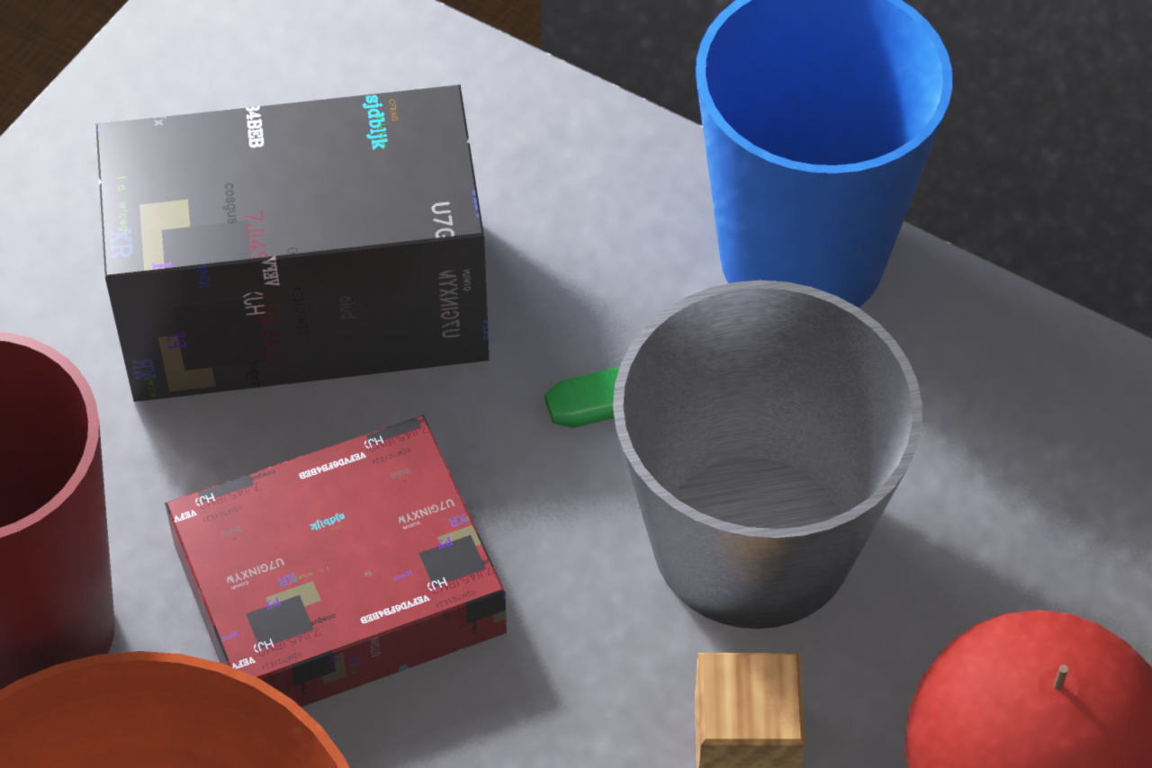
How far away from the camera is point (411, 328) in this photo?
35.76 inches

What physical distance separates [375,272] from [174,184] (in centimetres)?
7.0

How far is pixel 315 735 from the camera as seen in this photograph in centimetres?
80.5

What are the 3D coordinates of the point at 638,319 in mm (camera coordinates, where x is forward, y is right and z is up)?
(940, 21, 22)

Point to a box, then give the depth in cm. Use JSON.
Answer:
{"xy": [293, 242], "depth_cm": 87.0}

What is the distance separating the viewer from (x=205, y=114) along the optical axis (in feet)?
2.95

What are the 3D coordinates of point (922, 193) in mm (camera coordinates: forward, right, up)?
(1352, 169, 92)

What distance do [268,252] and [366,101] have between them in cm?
6.7

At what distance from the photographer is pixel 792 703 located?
825 millimetres

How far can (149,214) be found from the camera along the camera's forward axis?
0.88 meters

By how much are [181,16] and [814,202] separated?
0.28 metres

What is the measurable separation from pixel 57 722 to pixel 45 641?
2.4 cm

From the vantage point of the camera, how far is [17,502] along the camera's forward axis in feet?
2.81

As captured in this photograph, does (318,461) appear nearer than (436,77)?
Yes

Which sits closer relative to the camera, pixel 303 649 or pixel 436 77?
pixel 303 649

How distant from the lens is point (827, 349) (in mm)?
861

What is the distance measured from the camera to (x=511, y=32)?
2.26 metres
